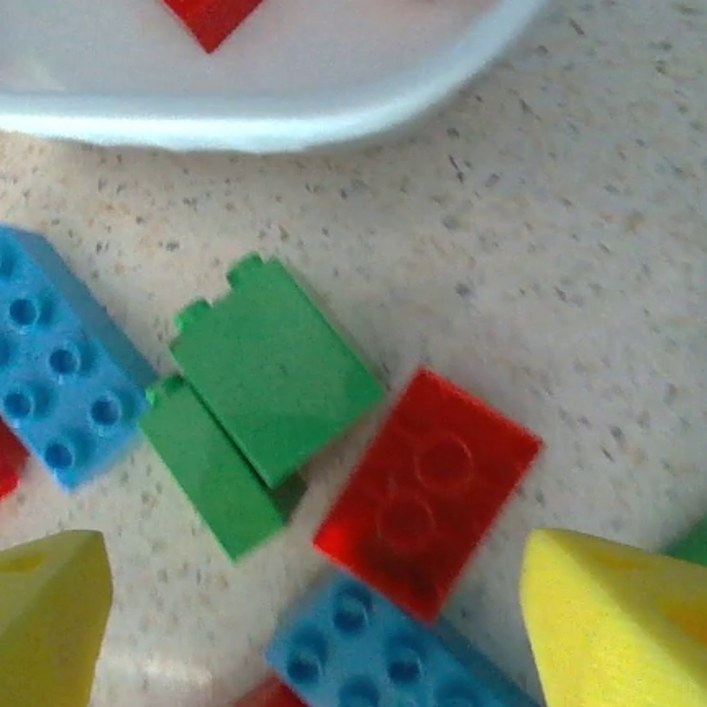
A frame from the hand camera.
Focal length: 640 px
Q1. Along the approach axis, how far is the green lego at column 269, row 374 ahead of the jaws, in cm? Leave out the unit.
A1. 5

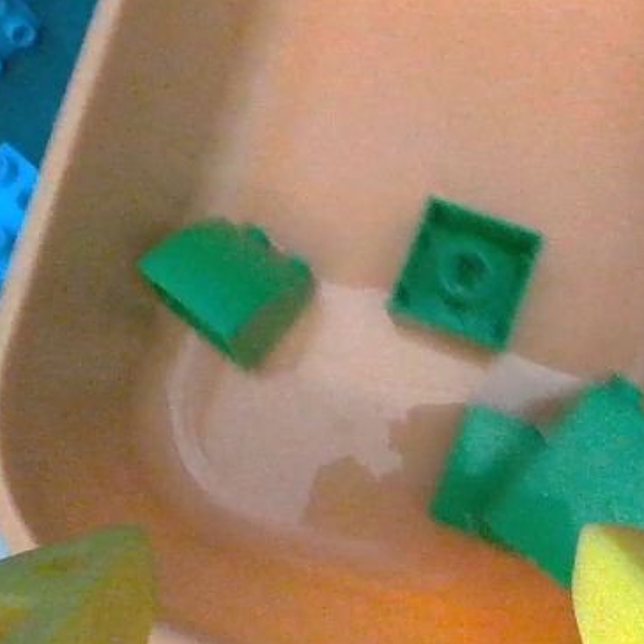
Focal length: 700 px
Q2. Along the approach axis, how far is the orange tub at column 68, row 225 ahead of the jaws, in cm? Leave out the unit.
A2. 8

